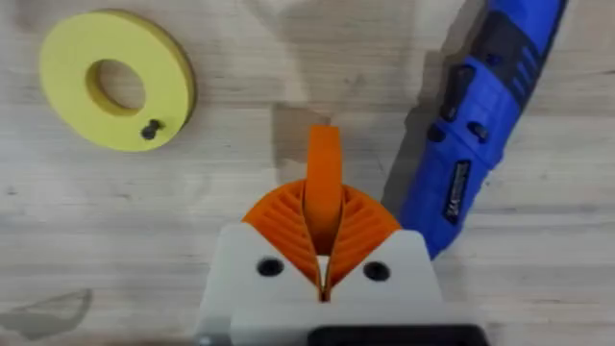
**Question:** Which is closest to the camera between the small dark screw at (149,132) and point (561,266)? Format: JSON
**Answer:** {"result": "small dark screw at (149,132)"}

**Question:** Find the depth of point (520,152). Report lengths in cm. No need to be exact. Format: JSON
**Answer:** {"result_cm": 27}

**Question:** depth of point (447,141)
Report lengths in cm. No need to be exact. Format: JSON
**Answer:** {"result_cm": 23}

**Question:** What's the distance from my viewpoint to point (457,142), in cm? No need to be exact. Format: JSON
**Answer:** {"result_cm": 22}

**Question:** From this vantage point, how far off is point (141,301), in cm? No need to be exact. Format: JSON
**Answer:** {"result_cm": 34}

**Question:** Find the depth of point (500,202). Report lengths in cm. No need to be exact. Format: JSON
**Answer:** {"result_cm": 30}

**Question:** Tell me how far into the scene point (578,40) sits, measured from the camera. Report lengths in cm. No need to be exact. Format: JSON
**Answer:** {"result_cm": 23}

